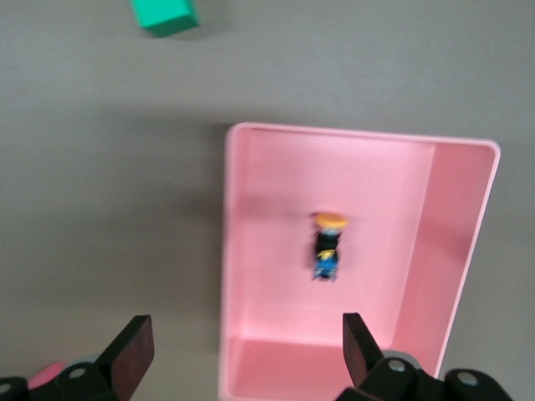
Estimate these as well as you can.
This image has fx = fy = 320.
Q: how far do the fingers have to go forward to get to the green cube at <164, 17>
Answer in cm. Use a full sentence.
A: Along the tool axis, the green cube at <164, 17> sits beyond the tool tip by 17.1 centimetres.
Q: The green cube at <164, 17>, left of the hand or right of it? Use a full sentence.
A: Aligning the TCP with the green cube at <164, 17> requires a shift to the left.
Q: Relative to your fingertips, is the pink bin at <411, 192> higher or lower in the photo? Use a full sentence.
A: In the photo, the pink bin at <411, 192> appears higher than the fingertips.
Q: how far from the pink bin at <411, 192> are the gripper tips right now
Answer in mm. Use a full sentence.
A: The gap between the jaw tips and the pink bin at <411, 192> is about 305 millimetres.
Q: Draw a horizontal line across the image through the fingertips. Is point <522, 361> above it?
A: No.
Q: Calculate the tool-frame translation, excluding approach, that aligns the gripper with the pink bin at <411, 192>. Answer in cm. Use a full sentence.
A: It's 18.7 centimetres to the right and 4.4 centimetres up in the gripper's frame.
